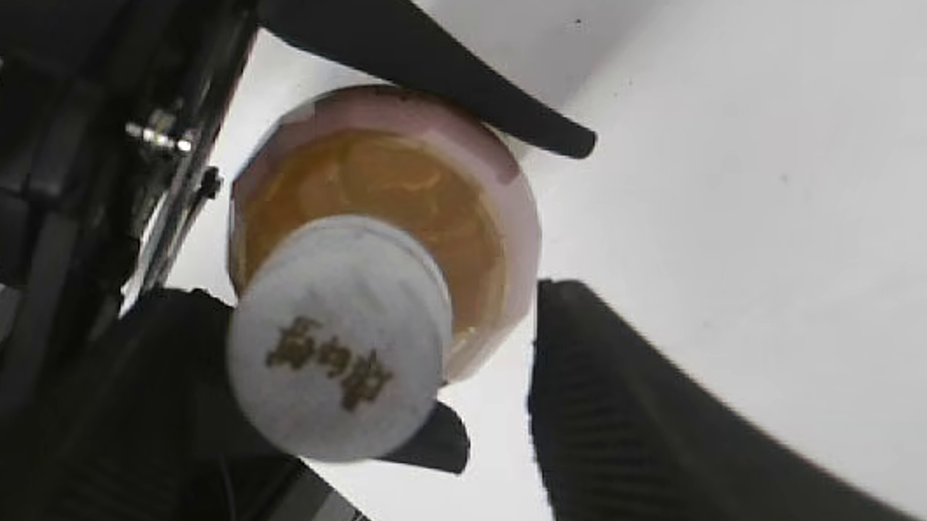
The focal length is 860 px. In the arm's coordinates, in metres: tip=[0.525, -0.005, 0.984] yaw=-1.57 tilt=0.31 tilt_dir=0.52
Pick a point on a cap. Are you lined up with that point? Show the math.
Cap: at (340, 338)
Spot straight below the gripper: (363, 349)
Gap right in the image: about 0.000 m
Gap up in the image: about 0.008 m
Image right, in the arm's axes = (cos(yaw), sin(yaw)) = (cos(-1.57), sin(-1.57)) = (0.001, -1.000)
Image up, in the arm's axes = (-sin(yaw), cos(yaw)) = (1.000, 0.001)
Move = gap right * image right + gap up * image up = 0.000 * (0.001, -1.000) + 0.008 * (1.000, 0.001) = (0.008, 0.000) m
New position = tip + move = (0.525, -0.005) + (0.008, 0.000) = (0.533, -0.005) m
Distance to move = sqrt(0.008^2 + 0.000^2) = 0.008 m
Lined up (within 0.02 m)? 0.008 < 0.02, so yes
